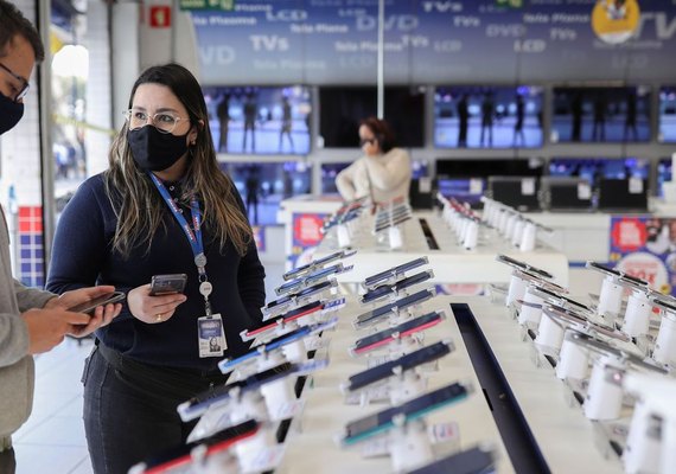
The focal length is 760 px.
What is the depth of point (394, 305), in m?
2.055
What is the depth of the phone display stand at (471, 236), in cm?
411.3
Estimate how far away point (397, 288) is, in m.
2.301
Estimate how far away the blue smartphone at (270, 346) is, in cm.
167.2
